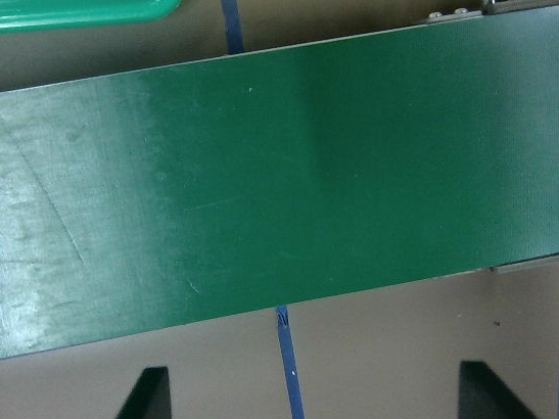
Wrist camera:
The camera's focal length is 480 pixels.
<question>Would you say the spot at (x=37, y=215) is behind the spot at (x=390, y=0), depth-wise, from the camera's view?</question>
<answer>Nope.</answer>
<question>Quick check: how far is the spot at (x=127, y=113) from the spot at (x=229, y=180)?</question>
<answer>6.5 centimeters.</answer>
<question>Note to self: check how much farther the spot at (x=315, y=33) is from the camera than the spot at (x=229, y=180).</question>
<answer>4.5 centimeters.</answer>
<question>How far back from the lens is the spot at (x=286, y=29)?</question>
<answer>31.2 centimeters.</answer>
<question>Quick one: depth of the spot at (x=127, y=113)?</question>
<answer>25.3 centimeters.</answer>
